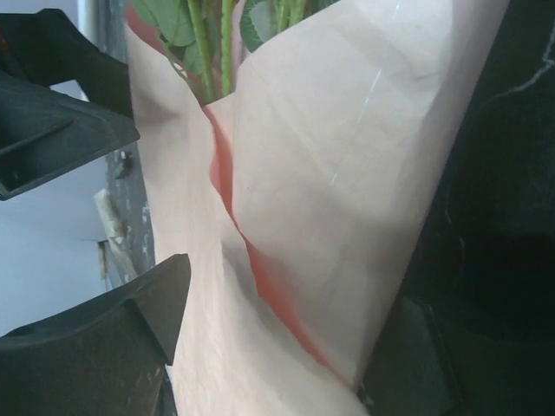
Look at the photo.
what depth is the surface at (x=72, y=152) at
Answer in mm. 212
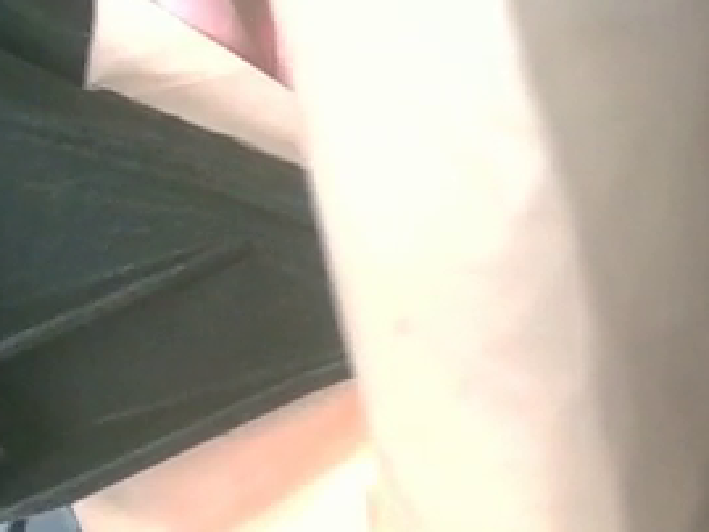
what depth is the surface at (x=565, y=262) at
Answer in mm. 68
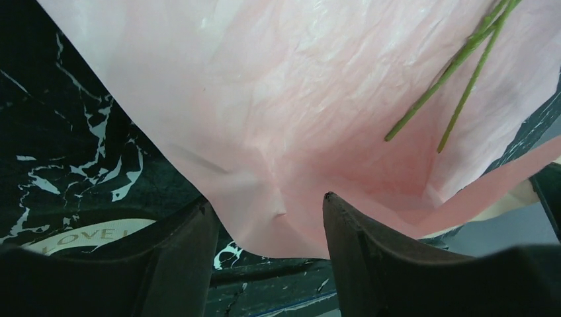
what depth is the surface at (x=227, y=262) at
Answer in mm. 248
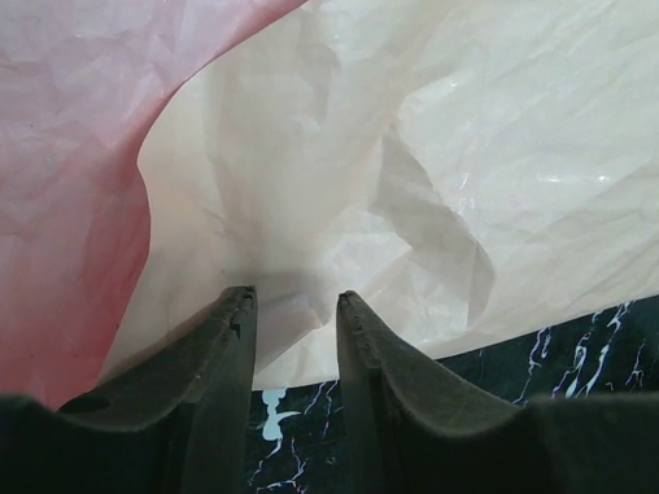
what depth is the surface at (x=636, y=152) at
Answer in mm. 215
